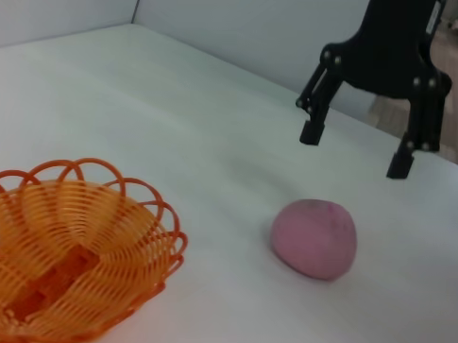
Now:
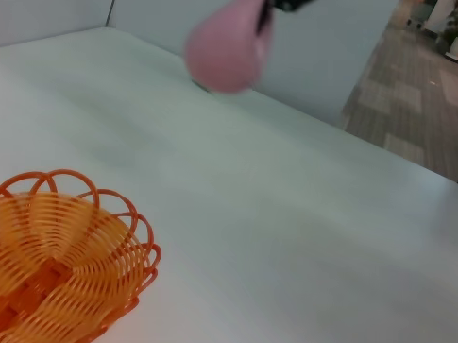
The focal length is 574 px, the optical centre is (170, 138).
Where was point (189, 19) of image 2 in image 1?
[215, 15]
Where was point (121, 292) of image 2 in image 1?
[147, 278]
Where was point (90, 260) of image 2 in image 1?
[116, 247]
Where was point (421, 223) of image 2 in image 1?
[453, 219]
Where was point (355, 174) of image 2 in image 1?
[385, 169]
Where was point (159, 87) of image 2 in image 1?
[184, 82]
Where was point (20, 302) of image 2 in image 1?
[48, 287]
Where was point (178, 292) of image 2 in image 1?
[205, 281]
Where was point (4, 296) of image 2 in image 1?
[32, 280]
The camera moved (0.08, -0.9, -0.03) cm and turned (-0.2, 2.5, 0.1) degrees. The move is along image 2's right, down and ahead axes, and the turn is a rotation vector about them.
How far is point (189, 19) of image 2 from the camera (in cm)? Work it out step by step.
In image 1: (215, 15)
Lens distortion: small
With the camera's turn undone = (215, 15) rotated by (0.2, -2.5, -0.1) degrees = (190, 13)
Disparity in y = 13 − 19 = -6 px, too small to triangulate
Depth ≈ 87.9 cm
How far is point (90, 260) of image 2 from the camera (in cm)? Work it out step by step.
In image 1: (116, 247)
Lens distortion: small
With the camera's turn undone = (116, 247) rotated by (0.2, -2.5, -0.1) degrees = (91, 246)
Disparity in y = 246 − 260 = -14 px
Pixels from centre = 246 − 138 = 108 px
Depth = (focal length × move down − pixels from centre × move ahead) ÷ disparity = (574 × (-0.9) − 108 × (-0.03)) ÷ (-14) = (-516.6 − (-3.24)) ÷ (-14) = -513.36 ÷ (-14) = 36.7 cm
